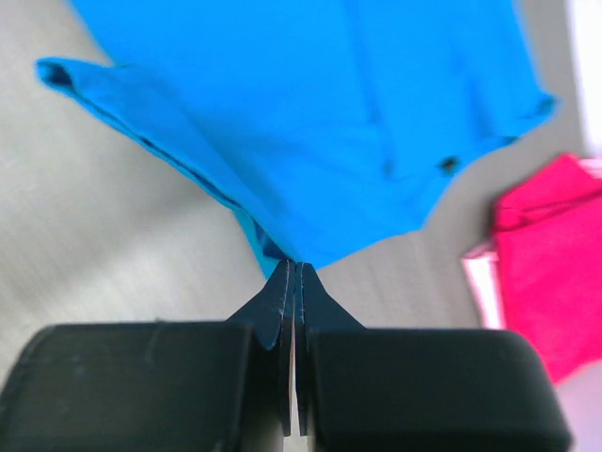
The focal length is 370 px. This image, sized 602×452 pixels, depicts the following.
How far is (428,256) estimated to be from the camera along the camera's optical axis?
0.382 m

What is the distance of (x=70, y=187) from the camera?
247 mm

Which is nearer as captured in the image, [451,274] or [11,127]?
[11,127]

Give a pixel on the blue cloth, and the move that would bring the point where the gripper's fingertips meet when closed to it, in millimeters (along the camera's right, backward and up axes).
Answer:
[310, 122], offset (10, -146, 100)

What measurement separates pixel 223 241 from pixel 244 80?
0.124m

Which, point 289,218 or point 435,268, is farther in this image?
point 435,268

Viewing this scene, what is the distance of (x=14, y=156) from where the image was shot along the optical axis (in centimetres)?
23.2

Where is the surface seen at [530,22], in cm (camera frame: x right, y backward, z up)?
(23.6, -37.6, 21.0)

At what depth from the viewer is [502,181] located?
0.404m

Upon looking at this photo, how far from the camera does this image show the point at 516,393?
0.031 meters

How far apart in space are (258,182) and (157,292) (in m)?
0.115

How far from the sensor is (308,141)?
0.298 meters

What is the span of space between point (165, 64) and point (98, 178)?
0.091 m

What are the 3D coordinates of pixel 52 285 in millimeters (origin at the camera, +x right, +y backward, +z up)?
(-174, -253, -42)

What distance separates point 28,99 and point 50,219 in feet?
0.253

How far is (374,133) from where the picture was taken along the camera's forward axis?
12.69 inches

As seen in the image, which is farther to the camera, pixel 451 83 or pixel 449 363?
pixel 451 83

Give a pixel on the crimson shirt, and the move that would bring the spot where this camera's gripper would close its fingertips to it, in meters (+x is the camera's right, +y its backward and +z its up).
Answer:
(555, 273), offset (0.269, -0.234, -0.032)

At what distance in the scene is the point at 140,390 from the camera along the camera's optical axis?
31 mm
